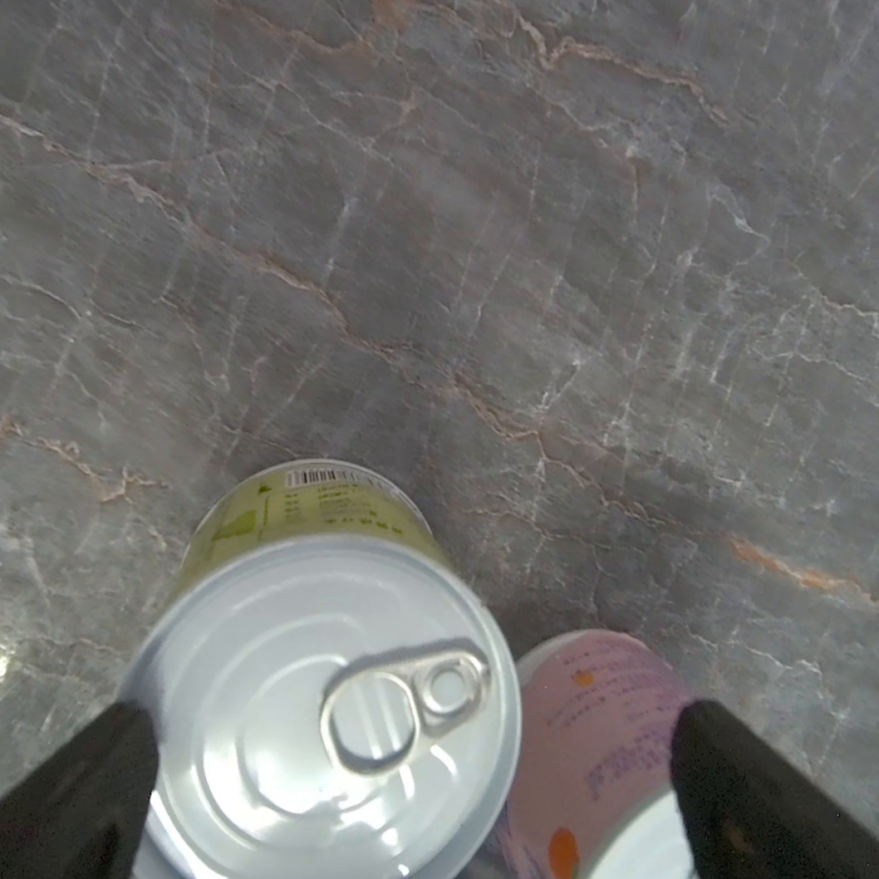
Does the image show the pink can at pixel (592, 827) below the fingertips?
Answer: Yes.
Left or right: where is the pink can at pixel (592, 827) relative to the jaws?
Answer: I'm going with right.
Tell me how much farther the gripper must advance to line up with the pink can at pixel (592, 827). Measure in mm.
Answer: The pink can at pixel (592, 827): 9mm.
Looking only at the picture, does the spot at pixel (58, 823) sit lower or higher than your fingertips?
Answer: In the picture, the spot at pixel (58, 823) appears lower than the fingertips.
